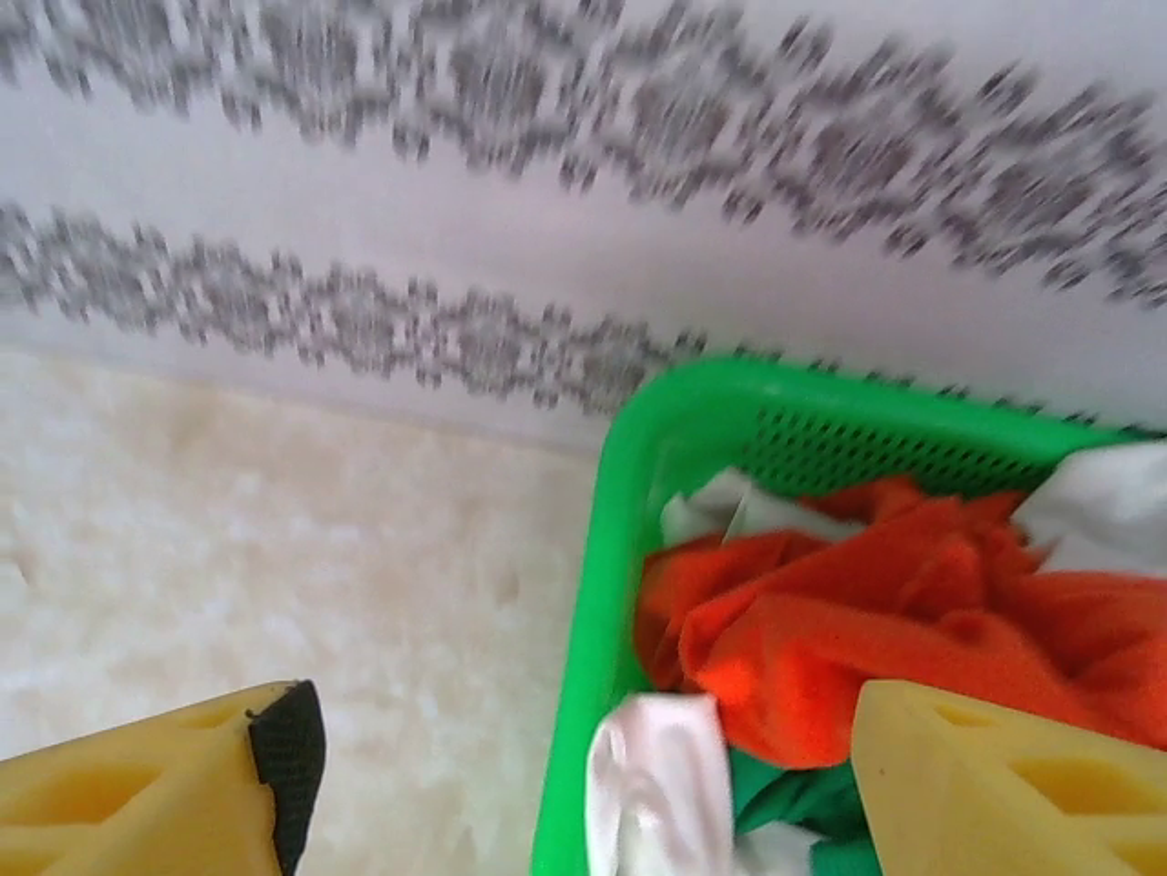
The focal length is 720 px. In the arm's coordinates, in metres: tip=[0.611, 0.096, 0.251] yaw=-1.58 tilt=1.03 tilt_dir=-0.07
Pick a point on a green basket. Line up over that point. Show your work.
Green basket: at (600, 548)
Going straight down, the gripper lands at: (532, 824)
Error right in the picture: about 0.021 m
Error up in the picture: about 0.089 m
Picture right, in the arm's axes = (cos(yaw), sin(yaw)) = (cos(-1.58), sin(-1.58)) = (-0.009, -1.000)
Picture up, in the arm's axes = (-sin(yaw), cos(yaw)) = (1.000, -0.009)
Move = error right * picture right + error up * picture up = 0.021 * (-0.009, -1.000) + 0.089 * (1.000, -0.009) = (0.089, -0.022) m
Goal = tip + move = (0.611, 0.096) + (0.089, -0.022) = (0.700, 0.074) m
Distance to move = sqrt(0.089^2 + (-0.022)^2) = 0.092 m
Lined up before moving (within 0.02 m)? 0.092 >= 0.02, so no
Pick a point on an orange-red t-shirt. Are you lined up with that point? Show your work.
Orange-red t-shirt: at (877, 621)
Going straight down, the gripper lands at: (532, 824)
Error right in the picture: about 0.092 m
Error up in the picture: about 0.046 m
Picture right, in the arm's axes = (cos(yaw), sin(yaw)) = (cos(-1.58), sin(-1.58)) = (-0.009, -1.000)
Picture up, in the arm's axes = (-sin(yaw), cos(yaw)) = (1.000, -0.009)
Move = error right * picture right + error up * picture up = 0.092 * (-0.009, -1.000) + 0.046 * (1.000, -0.009) = (0.045, -0.092) m
Goal = tip + move = (0.611, 0.096) + (0.045, -0.092) = (0.656, 0.004) m
Distance to move = sqrt(0.045^2 + (-0.092)^2) = 0.102 m
Lined up (within 0.02 m)? 0.102 >= 0.02, so no
